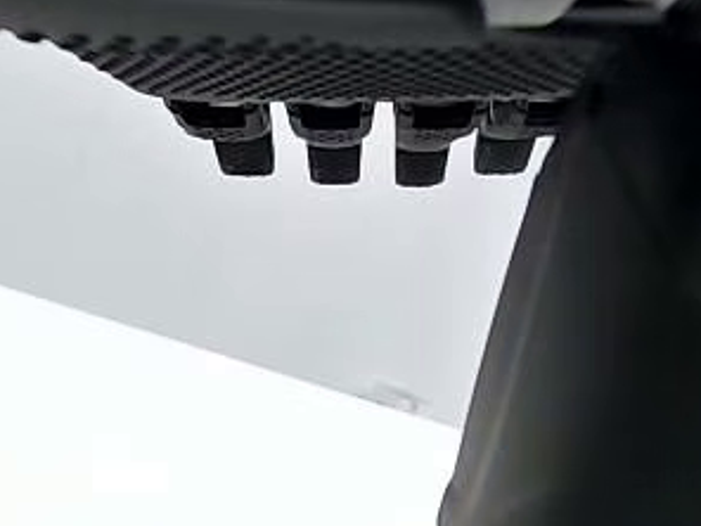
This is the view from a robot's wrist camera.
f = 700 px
At what distance from the camera does the point at (474,467) appear?
Answer:
About 7.6 cm
is the camera less than 8 cm away from the point at (690,164)
Answer yes or no.
Answer:
Yes
how far is it the point at (230,86) to the point at (510,489)
Answer:
About 5.5 cm
Which sits in front relative to the camera, the point at (230,86) or the point at (567,129)?
Answer:
The point at (567,129)
Depth estimate for the point at (548,266), please.
Answer:
About 6.3 cm
What's the distance from my viewpoint to the point at (278,39)?
Answer:
About 6.1 cm
Report the point-to-point distance between the point at (690,164) and the point at (474,467).
Answer:
About 4.0 cm
